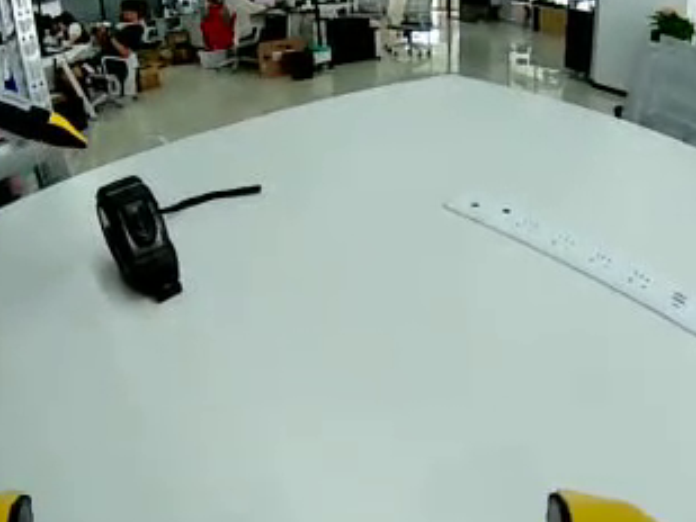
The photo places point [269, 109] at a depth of 352.5 cm.
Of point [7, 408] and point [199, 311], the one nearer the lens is point [7, 408].
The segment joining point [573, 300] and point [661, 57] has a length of 143.7 cm.
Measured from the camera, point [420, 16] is 527.4 cm away.
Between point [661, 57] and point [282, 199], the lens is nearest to point [282, 199].
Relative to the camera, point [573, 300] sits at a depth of 35.8 cm.
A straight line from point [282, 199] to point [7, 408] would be 35.1 cm long.
